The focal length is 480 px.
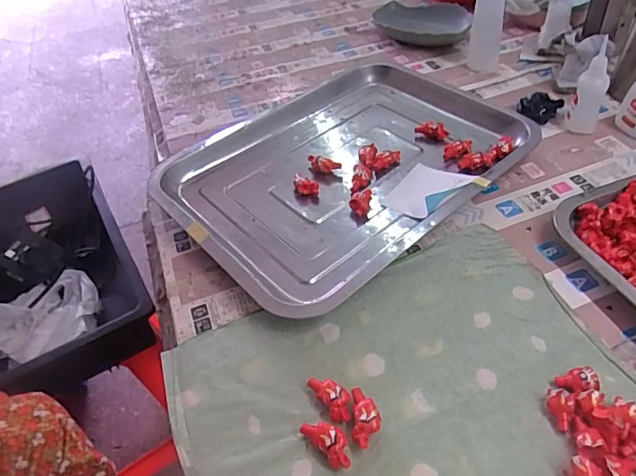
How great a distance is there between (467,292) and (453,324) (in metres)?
0.033

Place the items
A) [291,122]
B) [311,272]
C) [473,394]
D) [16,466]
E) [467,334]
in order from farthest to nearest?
[291,122], [311,272], [467,334], [473,394], [16,466]

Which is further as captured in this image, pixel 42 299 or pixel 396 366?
pixel 42 299

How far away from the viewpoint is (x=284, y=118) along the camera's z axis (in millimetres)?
558

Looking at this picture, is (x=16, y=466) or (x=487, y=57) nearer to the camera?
(x=16, y=466)

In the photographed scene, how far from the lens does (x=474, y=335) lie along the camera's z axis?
358mm

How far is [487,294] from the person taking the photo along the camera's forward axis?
1.253 ft

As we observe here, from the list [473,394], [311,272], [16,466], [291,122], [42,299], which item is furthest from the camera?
[42,299]

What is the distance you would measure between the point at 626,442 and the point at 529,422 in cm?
5.4

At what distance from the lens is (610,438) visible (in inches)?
11.37

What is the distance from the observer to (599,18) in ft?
1.945

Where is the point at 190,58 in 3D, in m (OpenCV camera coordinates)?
(-0.202, -0.284, 0.760)

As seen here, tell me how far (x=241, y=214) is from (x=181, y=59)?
41.5 cm

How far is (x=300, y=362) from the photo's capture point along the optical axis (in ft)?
1.166

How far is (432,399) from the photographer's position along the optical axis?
0.328 m

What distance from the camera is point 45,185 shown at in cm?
91.4

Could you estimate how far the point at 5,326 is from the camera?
72.6 cm

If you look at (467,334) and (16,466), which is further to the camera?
(467,334)

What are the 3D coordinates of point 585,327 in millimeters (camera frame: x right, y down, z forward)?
(199, 67, 353)

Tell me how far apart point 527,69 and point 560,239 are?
297mm

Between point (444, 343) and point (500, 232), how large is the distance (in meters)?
0.130

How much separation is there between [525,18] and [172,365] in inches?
25.65

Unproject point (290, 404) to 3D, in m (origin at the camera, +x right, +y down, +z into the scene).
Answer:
(-0.019, 0.115, 0.333)
